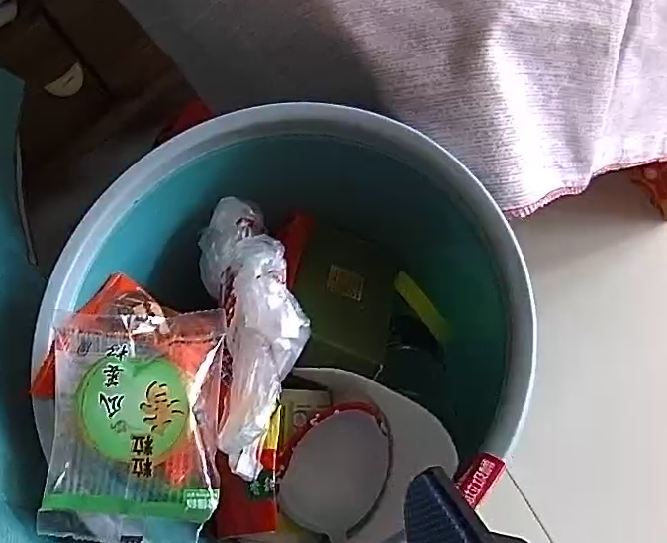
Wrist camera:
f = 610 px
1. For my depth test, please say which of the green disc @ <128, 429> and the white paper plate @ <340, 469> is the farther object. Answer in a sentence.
That's the white paper plate.
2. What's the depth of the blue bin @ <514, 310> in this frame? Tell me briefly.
246 mm, roughly.
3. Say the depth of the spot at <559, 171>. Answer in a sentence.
It's roughly 324 mm from the lens.
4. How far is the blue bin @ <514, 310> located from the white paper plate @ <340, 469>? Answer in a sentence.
It's about 119 mm.
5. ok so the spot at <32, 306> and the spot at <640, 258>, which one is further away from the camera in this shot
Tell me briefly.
The spot at <640, 258>, I'd say.
